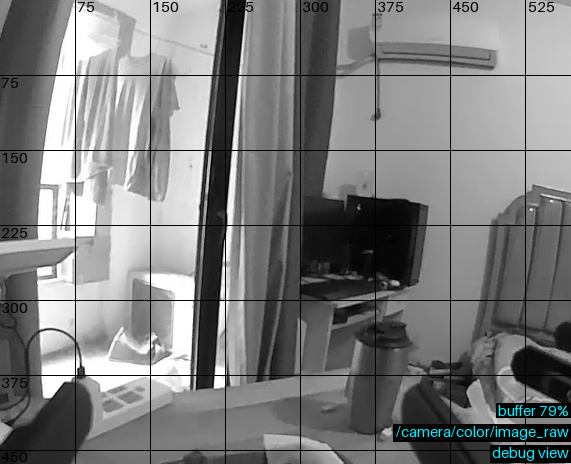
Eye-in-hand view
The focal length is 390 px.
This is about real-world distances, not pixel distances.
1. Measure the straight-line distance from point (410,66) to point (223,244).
1.73 m.
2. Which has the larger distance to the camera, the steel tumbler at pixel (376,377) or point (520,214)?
Point (520,214).
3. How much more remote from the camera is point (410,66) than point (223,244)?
0.79 m.
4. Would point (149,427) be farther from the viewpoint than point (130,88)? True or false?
False.
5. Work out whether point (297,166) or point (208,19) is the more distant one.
Point (208,19).
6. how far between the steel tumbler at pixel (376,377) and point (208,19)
1.72 m.
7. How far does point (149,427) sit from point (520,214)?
2.17 m.
